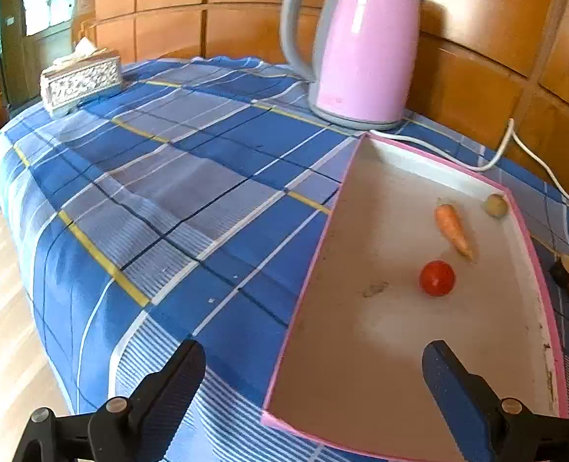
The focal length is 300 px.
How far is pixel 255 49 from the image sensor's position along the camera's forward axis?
0.631 metres

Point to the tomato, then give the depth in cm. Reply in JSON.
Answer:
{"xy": [437, 278], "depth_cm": 18.1}

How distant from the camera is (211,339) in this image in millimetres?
160

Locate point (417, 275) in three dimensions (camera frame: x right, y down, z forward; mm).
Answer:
(99, 32, 206)

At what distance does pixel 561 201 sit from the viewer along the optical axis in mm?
336

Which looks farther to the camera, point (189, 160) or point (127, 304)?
point (189, 160)

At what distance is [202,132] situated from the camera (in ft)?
1.177

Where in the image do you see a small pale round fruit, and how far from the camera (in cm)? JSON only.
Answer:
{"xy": [495, 206], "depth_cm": 26.8}

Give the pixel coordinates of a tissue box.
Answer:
(81, 81)

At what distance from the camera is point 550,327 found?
0.147 metres

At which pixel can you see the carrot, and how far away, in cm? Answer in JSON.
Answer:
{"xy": [454, 231], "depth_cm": 23.1}

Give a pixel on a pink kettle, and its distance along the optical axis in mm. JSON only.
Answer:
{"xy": [365, 49], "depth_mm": 320}

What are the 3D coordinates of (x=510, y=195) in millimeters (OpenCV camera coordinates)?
(252, -46, 268)

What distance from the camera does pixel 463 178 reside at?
29.5cm

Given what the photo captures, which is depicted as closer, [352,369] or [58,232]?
[352,369]

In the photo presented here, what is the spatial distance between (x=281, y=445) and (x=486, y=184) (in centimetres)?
32.7

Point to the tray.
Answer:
(306, 289)

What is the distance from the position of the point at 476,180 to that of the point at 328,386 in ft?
0.926

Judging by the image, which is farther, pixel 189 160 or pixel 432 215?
pixel 189 160

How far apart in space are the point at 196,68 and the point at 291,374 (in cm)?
69.3

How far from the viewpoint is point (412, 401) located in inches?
5.40

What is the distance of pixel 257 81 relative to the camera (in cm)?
52.8

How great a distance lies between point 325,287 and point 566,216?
0.437m
